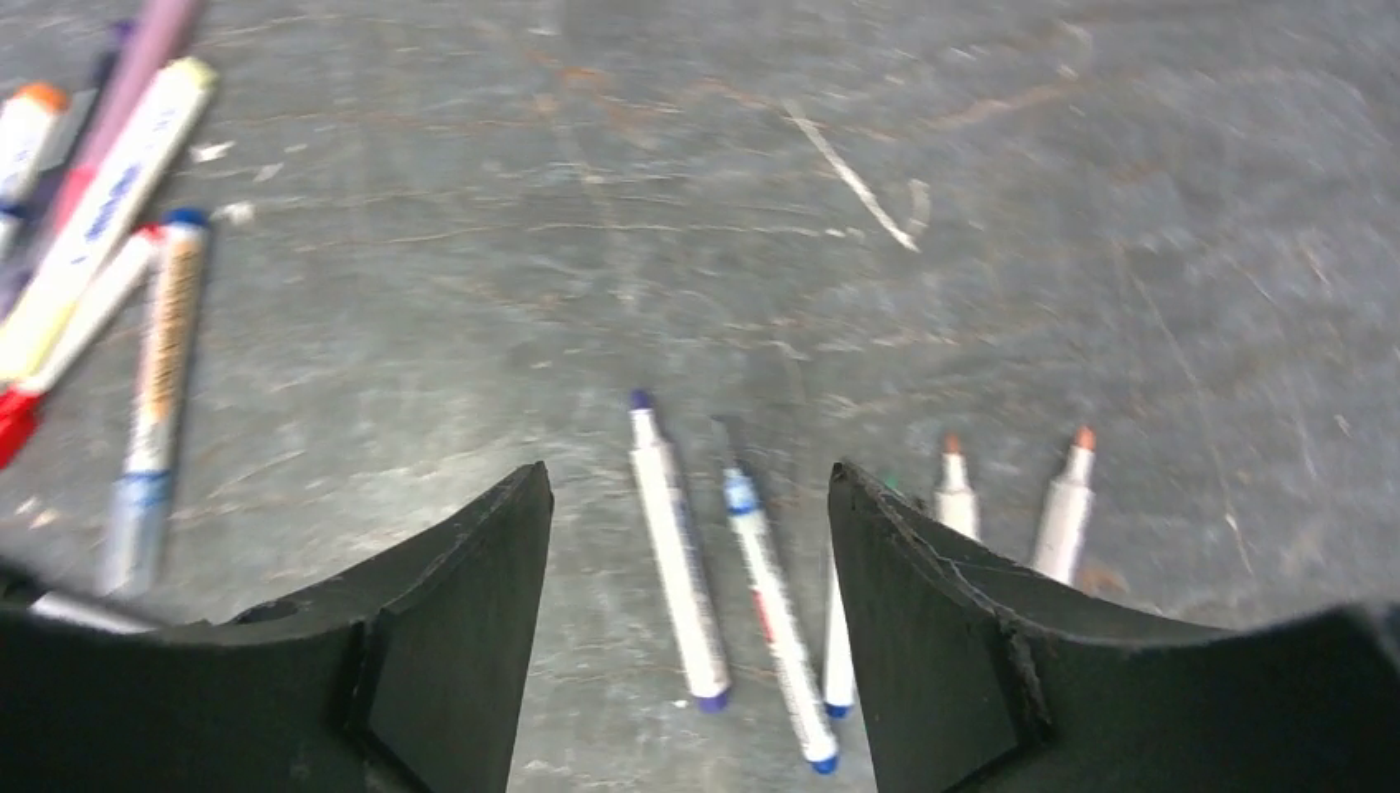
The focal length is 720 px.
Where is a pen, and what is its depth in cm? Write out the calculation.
Pixel: (142, 486)
Opposite edges: (125, 596), (192, 208)
Apparent span = √((192 − 125)² + (596 − 208)²) = 394 px
Physical span ≈ 13.9 cm
Distance = focal length × physical span ÷ apparent span = 720 × 13.9 ÷ 394 = 25.4 cm
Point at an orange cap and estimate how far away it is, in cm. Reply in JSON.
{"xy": [37, 91], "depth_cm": 24.9}
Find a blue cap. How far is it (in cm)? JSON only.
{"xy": [187, 215], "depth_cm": 24.9}
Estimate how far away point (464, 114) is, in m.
0.26
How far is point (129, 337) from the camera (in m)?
0.25
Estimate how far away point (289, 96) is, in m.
0.26
